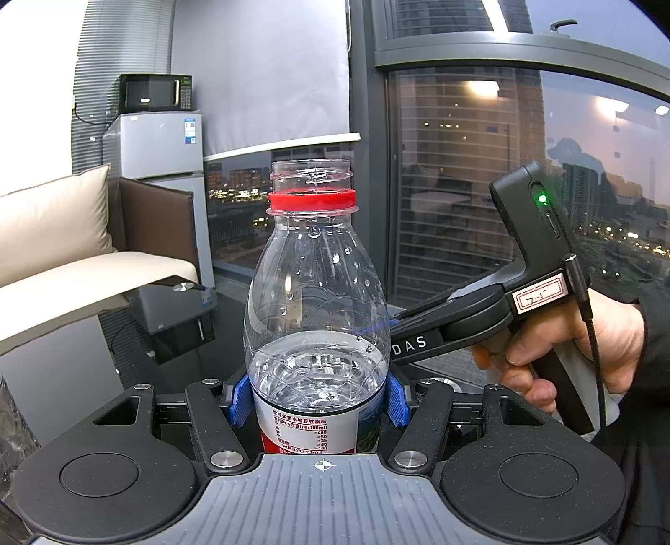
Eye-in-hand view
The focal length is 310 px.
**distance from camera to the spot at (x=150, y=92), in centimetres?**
The camera is 129.2 centimetres from the spot at (x=150, y=92).

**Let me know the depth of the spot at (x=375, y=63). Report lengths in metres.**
Depth: 1.009 metres.

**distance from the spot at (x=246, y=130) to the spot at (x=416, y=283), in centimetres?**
I'd say 110.4 centimetres.

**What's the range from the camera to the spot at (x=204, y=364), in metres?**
Looks like 0.302 metres.

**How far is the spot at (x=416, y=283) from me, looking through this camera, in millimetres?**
It's roughly 1309 millimetres from the lens.

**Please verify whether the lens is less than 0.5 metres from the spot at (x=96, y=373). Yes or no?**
Yes

